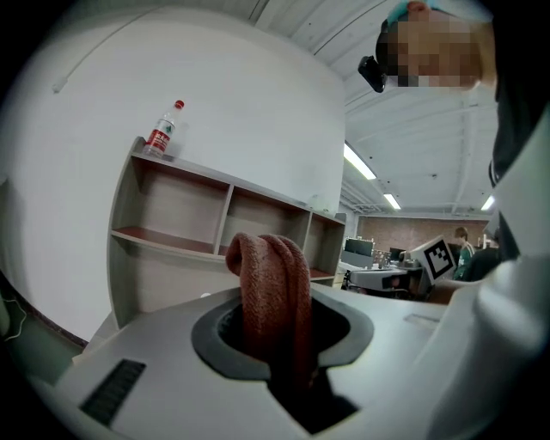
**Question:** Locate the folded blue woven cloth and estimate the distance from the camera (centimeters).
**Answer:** I don't see a folded blue woven cloth.

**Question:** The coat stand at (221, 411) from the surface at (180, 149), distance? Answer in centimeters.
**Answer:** I don't see the coat stand anywhere in the frame.

